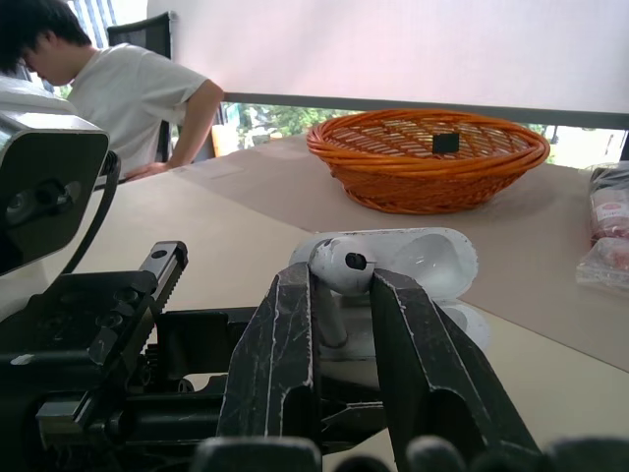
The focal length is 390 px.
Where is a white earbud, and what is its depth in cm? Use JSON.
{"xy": [339, 263], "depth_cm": 9.6}
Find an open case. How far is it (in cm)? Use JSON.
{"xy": [425, 261], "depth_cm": 10.8}
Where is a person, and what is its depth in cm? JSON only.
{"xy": [122, 94], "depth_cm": 108.3}
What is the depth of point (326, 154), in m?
0.405
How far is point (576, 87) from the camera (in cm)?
64.6
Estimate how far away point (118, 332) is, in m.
0.097
